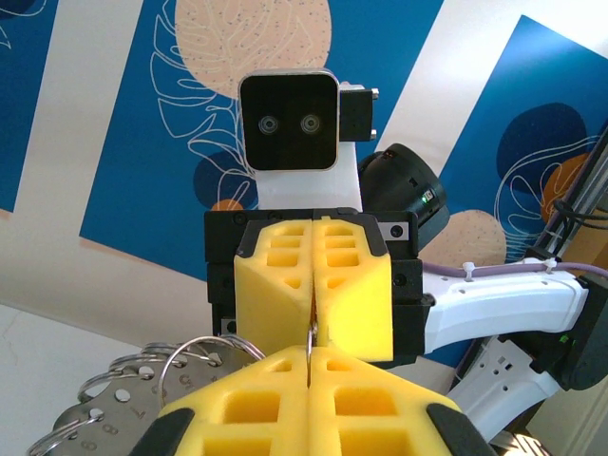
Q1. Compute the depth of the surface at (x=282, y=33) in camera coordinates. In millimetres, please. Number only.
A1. 575

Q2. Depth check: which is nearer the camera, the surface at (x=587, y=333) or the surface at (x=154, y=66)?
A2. surface at (x=587, y=333)

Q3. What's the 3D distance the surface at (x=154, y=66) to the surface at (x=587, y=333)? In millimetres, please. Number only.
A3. 652

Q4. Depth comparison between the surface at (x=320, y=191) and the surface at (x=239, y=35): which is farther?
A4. surface at (x=239, y=35)

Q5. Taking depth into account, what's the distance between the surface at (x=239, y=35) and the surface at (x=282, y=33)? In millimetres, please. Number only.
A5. 66

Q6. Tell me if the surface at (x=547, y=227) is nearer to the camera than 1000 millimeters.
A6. Yes.

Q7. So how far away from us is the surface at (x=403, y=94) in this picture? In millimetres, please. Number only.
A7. 610

